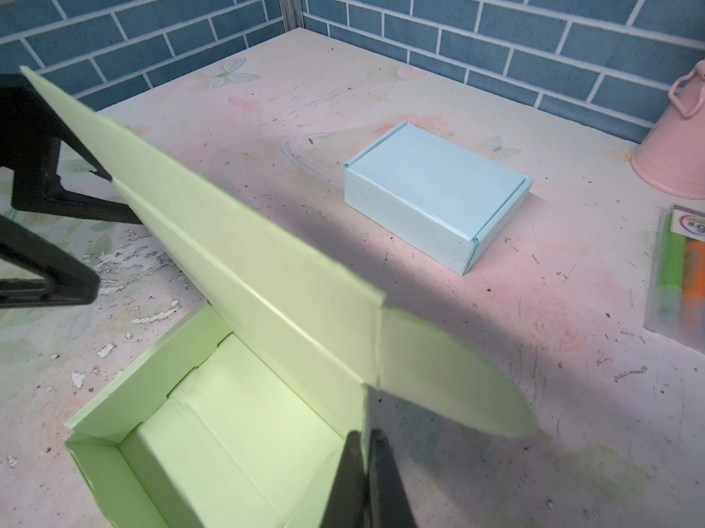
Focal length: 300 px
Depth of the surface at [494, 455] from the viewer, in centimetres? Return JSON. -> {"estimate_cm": 18.9}
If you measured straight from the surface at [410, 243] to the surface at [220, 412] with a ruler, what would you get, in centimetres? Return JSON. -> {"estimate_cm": 21.0}
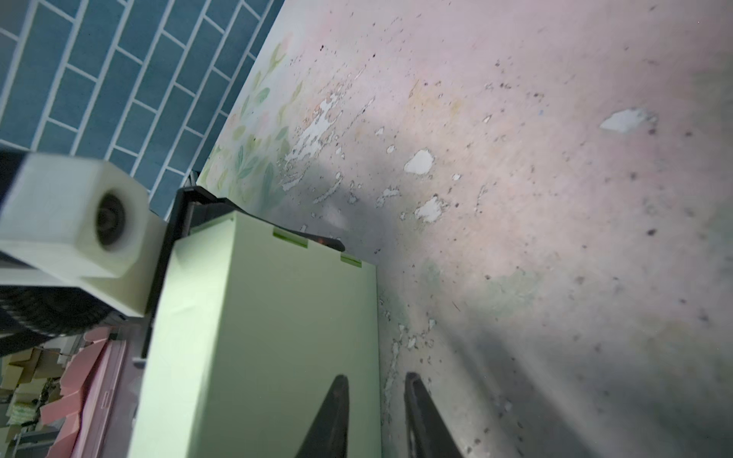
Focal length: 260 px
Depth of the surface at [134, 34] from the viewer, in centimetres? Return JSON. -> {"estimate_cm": 43.5}
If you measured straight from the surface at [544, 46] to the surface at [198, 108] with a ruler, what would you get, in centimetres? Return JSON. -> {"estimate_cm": 61.8}
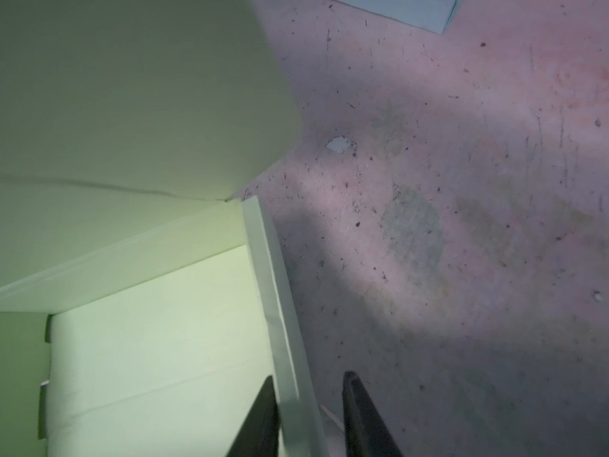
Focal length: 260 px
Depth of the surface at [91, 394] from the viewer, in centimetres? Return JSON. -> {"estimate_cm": 14.1}
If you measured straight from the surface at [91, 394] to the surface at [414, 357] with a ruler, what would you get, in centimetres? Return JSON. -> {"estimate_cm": 17.6}
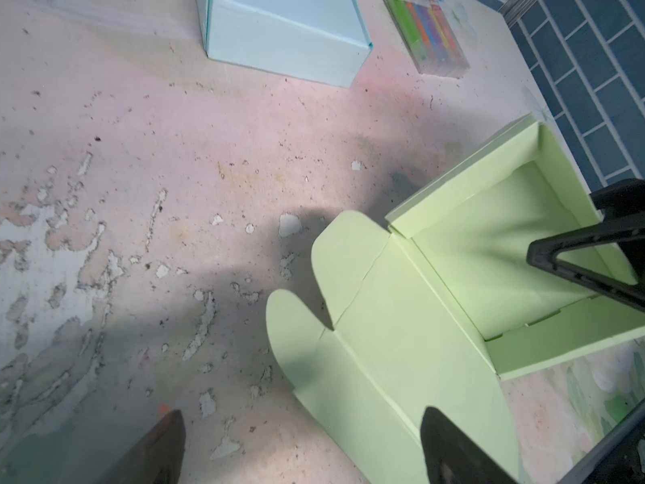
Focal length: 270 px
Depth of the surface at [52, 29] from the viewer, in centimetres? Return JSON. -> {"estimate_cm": 18.1}
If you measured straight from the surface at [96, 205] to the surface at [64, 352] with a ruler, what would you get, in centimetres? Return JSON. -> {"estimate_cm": 7.9}
